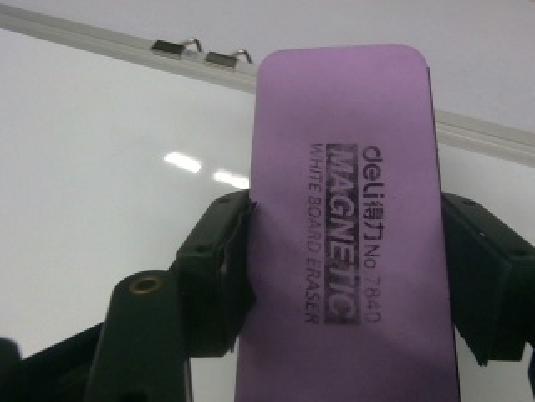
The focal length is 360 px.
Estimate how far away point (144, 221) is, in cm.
16.5
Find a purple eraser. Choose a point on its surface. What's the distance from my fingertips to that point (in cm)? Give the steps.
Where the fingertips would meet: at (334, 221), depth ≈ 11.2 cm
Purple eraser: at (346, 339), depth ≈ 7.7 cm
Ahead = object depth - fingertip depth = 7.7 - 11.2 = -3.5 cm
Right of the fingertips ≈ 0.0 cm
Down from the fingertips ≈ 2.3 cm
Straight-line distance = sqrt(ahead^2 + right^2 + down^2) = sqrt((-3.5)^2 + 0.0^2 + 2.3^2) = 4.2 cm
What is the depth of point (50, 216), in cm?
16.9
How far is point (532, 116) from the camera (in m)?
0.186
